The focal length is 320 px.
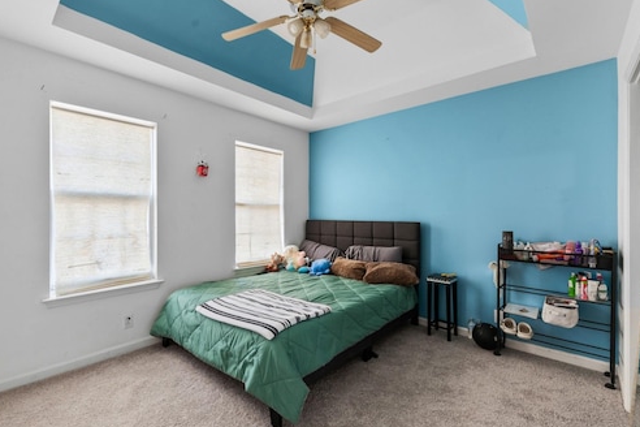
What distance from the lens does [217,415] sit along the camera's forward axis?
76.9 inches

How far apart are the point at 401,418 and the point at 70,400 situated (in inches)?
87.9

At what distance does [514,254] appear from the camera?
297 cm

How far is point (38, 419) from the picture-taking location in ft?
5.97

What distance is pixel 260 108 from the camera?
381cm

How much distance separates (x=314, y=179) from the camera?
489cm

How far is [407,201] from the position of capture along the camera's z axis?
398 cm

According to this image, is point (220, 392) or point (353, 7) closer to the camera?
point (220, 392)

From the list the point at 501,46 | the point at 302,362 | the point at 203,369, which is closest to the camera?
the point at 302,362

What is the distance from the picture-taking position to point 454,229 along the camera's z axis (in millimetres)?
3632

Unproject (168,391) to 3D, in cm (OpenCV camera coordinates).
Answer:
(-111, 130, 220)

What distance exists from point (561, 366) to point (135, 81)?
4516 millimetres

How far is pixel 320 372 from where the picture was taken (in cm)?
220

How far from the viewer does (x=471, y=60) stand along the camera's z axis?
10.4 ft

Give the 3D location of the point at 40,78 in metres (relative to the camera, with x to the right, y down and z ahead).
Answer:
(-2.15, -1.03, 2.39)

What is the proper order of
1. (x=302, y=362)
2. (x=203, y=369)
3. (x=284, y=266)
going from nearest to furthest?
(x=302, y=362), (x=203, y=369), (x=284, y=266)

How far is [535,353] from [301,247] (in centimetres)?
284

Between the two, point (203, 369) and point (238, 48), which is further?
point (238, 48)

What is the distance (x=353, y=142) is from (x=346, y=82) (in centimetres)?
82

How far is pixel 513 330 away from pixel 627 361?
783 mm

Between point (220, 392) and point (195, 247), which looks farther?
point (195, 247)

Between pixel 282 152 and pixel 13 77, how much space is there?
2.84 m

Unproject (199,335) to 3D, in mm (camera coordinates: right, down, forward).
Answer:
(-943, 949, 2394)
